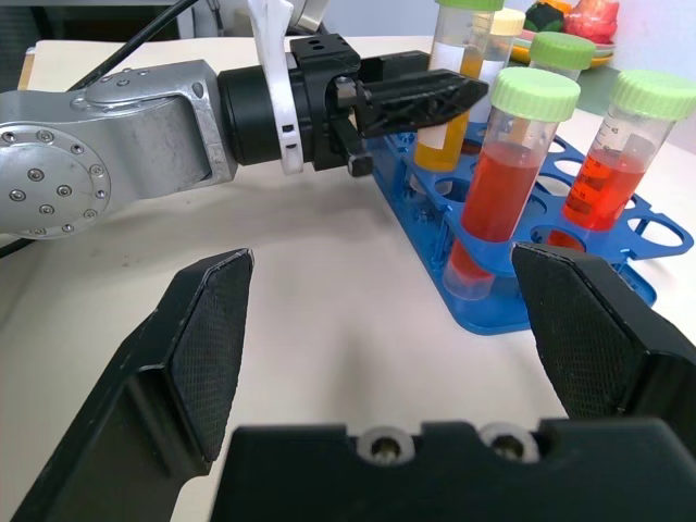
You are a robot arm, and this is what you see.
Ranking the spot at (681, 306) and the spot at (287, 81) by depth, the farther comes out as the spot at (681, 306).
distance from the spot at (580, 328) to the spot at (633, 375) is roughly 14 millimetres
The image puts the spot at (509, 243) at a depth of 204 millimetres.
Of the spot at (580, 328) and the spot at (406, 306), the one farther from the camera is the spot at (406, 306).
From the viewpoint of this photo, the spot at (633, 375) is 63 millimetres away.
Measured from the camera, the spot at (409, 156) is 267 millimetres away.
